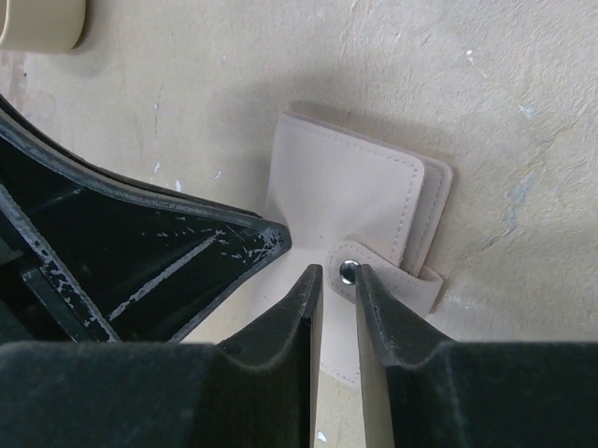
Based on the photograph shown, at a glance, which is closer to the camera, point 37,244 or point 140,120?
point 37,244

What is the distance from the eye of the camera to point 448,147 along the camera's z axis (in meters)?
0.144

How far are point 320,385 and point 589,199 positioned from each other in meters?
0.153

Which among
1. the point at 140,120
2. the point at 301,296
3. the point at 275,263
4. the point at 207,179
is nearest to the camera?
the point at 301,296

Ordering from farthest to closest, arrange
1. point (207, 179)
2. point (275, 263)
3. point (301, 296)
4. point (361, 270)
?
point (207, 179) > point (275, 263) > point (361, 270) > point (301, 296)

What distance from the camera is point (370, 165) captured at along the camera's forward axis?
15.1 centimetres

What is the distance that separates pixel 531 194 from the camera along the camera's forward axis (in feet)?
0.422

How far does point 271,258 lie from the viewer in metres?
0.178

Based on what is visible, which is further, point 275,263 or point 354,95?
point 275,263

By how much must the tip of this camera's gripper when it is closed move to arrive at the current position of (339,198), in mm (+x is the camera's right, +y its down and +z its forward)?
(2, -28, 14)

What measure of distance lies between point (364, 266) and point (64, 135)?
0.285 metres

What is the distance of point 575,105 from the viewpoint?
116 millimetres

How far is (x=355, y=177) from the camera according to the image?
6.15 inches

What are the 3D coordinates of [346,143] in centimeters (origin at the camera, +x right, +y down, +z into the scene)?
(1.9, -3.1, 15.7)

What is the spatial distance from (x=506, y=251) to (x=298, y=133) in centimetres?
9.4

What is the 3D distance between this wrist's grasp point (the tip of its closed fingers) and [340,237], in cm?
2.1

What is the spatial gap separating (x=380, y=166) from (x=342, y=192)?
0.020m

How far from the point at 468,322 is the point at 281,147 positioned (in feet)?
0.346

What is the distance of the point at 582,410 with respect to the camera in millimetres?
28

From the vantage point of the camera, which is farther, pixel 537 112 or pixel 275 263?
pixel 275 263

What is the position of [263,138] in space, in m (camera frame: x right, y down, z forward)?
(-0.016, -0.041, 0.199)

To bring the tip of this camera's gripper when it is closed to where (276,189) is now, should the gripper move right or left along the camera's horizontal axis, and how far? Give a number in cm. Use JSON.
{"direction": "left", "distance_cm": 2.5}

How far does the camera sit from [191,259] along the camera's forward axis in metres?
0.158

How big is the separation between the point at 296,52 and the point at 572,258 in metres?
0.136

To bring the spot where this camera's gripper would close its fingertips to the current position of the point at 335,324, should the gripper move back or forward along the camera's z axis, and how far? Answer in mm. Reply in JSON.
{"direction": "forward", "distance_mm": 34}

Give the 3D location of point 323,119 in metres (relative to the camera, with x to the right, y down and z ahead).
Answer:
(0.011, -0.045, 0.175)

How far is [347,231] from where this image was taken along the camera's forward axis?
163 mm
